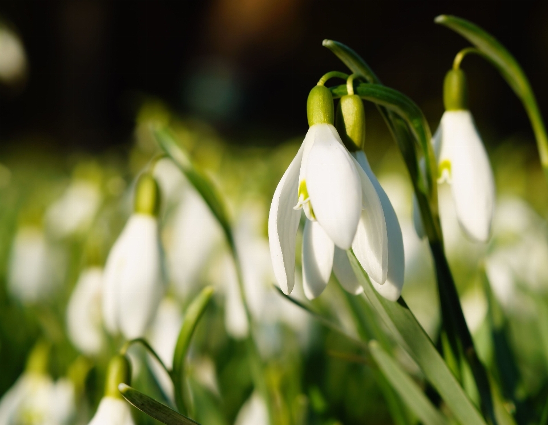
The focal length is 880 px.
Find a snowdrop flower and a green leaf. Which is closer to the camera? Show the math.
Snowdrop flower: at (326, 210), depth: about 11.2 cm
Green leaf: at (185, 344), depth: about 14.1 cm
Comparison: 11.2 < 14.1
Answer: snowdrop flower
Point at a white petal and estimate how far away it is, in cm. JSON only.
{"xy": [392, 240], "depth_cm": 12.0}
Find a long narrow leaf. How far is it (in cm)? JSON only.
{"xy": [153, 407], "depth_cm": 12.1}
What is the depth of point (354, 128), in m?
0.126
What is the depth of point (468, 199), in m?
0.138
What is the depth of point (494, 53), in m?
0.154
